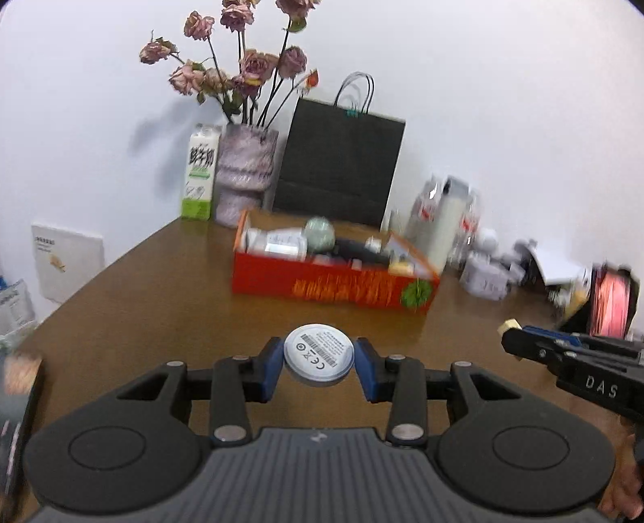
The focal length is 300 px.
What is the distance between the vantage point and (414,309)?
476 millimetres

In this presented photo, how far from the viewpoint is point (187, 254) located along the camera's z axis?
504mm

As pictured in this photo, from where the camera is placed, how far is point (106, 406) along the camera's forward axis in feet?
0.18

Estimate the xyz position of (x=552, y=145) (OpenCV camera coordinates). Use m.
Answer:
(0.734, -0.376, 0.705)

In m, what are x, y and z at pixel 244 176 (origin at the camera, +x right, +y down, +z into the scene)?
(-0.171, -0.189, 0.640)

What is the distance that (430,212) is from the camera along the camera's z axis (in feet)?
2.42

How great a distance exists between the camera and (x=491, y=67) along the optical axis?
0.63 metres

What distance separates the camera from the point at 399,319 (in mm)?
454

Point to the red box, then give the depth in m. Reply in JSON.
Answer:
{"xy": [335, 282], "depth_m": 0.431}

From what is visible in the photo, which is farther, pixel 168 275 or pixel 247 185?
pixel 247 185

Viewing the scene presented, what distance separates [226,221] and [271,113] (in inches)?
11.53

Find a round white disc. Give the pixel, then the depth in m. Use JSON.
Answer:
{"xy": [318, 355], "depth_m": 0.137}

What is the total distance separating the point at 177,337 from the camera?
30.5cm

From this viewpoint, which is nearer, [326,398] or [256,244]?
[326,398]

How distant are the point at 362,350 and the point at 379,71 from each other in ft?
2.50

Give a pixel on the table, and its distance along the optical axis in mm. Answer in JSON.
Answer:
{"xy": [160, 290], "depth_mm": 380}

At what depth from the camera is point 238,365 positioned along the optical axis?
3.77 inches

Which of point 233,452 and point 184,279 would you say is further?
point 184,279

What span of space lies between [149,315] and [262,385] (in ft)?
1.00

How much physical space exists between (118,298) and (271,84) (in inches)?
23.43
